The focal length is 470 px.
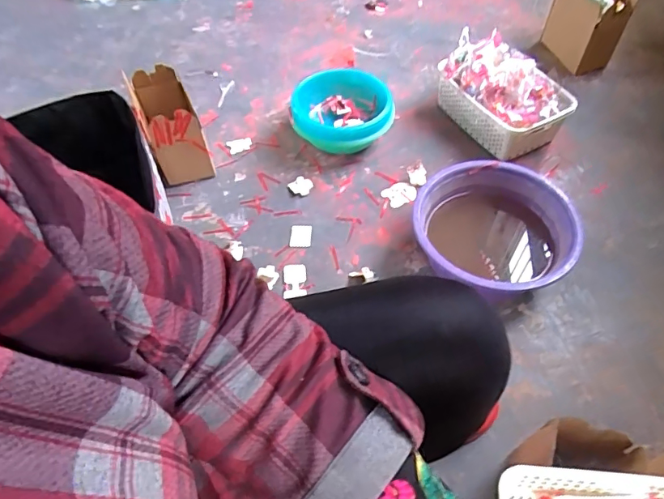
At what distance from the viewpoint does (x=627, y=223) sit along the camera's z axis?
3.205ft

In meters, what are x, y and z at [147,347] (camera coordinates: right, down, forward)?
(-0.087, 0.047, 0.222)

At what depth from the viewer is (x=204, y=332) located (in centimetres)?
27.0

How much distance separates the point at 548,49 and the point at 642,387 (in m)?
0.90

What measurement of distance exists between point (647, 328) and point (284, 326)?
806mm

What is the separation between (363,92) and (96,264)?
102.5cm

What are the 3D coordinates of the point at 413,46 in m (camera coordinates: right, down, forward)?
(0.233, -0.581, 1.346)

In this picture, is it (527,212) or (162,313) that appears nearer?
(162,313)

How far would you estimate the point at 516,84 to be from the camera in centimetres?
101.3

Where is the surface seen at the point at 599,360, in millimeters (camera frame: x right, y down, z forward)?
(459, 190, 807)

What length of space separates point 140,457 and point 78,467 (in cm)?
3.0

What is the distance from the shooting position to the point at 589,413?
743mm

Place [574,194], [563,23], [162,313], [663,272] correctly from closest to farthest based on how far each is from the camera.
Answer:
[162,313], [663,272], [574,194], [563,23]

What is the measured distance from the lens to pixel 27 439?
164mm

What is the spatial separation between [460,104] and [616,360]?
61.6cm

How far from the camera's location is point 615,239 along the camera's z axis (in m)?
0.95

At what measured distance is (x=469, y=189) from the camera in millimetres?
934

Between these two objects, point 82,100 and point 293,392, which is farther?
point 82,100

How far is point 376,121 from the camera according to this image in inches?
40.27

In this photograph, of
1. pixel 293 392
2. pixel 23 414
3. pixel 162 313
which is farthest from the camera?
pixel 293 392

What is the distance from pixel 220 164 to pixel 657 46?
1.26m

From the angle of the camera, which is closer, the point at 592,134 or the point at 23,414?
the point at 23,414

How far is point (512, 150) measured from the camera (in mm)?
1042
